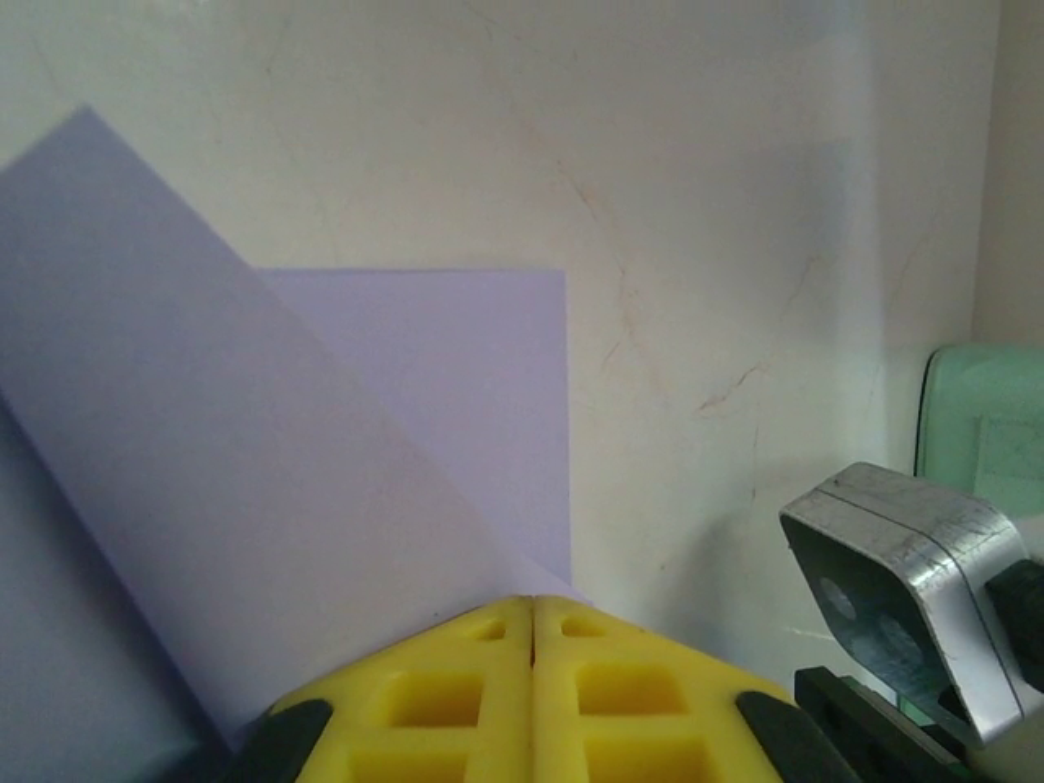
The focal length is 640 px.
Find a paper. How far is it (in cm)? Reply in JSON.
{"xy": [269, 517], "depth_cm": 7.0}
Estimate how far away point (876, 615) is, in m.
0.125
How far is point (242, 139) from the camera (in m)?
0.065
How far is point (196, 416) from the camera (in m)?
0.063
